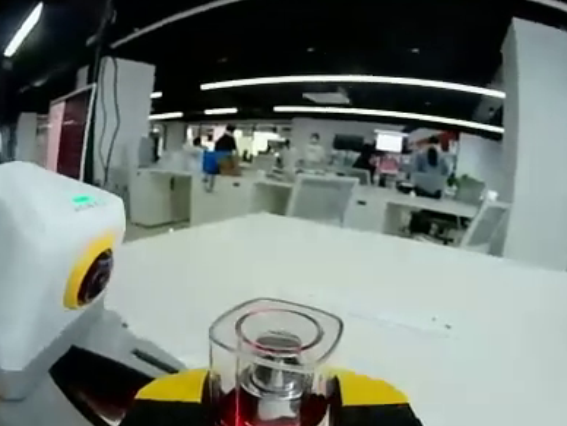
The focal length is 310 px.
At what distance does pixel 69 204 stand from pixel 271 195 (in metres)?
2.76

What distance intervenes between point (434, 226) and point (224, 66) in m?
4.20

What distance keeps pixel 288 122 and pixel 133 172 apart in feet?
10.13

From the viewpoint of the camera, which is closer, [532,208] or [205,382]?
[205,382]

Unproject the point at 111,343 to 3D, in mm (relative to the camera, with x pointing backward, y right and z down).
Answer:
(-120, -81, 61)

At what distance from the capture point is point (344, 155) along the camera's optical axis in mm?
5508

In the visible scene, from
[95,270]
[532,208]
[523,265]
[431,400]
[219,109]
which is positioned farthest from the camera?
[219,109]

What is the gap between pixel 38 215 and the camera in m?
0.06

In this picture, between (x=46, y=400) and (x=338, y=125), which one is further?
(x=338, y=125)

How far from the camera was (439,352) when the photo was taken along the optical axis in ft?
1.13

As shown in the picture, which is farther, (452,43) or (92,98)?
(452,43)

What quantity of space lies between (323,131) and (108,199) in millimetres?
5860

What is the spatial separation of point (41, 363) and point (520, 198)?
2943 millimetres

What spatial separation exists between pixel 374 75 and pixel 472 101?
2.04 meters

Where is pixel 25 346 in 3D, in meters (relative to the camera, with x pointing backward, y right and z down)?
(-0.058, -0.072, 0.036)

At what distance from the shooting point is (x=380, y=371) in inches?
12.16

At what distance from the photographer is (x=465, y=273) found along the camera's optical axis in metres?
0.67

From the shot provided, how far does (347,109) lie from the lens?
18.087 ft

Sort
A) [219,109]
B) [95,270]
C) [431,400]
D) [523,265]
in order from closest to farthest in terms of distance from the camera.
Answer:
[95,270]
[431,400]
[523,265]
[219,109]

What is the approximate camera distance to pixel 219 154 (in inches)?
123.27

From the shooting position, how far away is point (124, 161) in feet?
13.41

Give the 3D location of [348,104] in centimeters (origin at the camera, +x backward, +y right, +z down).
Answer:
(-550.7, 123.2, -205.4)

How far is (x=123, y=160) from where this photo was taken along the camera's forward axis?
13.365ft
